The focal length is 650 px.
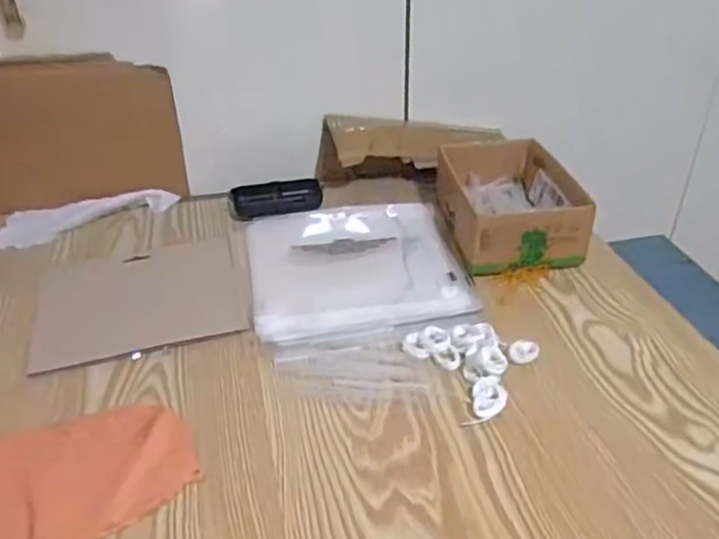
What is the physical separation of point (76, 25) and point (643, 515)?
2.380 ft

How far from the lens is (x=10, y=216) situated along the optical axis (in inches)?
31.11

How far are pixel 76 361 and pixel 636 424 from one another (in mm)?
482

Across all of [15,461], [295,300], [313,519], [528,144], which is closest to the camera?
[313,519]

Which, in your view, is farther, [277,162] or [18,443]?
[277,162]

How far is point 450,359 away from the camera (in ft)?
1.83

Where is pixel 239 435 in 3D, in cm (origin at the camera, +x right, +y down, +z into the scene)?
(-9.4, 13.0, 50.7)

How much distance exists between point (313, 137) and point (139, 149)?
217mm

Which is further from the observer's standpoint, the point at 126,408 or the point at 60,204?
the point at 60,204

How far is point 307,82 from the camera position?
2.621ft

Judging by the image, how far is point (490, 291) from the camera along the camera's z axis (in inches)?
25.74

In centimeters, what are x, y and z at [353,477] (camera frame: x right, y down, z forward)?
(-0.5, 15.2, 47.2)

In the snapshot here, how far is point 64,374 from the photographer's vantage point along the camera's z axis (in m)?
0.57

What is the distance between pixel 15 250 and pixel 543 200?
609mm

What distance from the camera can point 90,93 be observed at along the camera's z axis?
761 millimetres

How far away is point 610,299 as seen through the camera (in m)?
0.64

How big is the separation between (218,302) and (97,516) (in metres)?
0.25

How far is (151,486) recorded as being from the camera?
18.36 inches

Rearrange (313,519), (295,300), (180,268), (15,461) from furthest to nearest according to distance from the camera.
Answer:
(180,268)
(295,300)
(15,461)
(313,519)

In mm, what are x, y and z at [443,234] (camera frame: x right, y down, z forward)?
(97, -40, 747)

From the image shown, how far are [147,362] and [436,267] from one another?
299 mm

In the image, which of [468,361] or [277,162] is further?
[277,162]

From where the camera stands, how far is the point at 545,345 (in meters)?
0.59
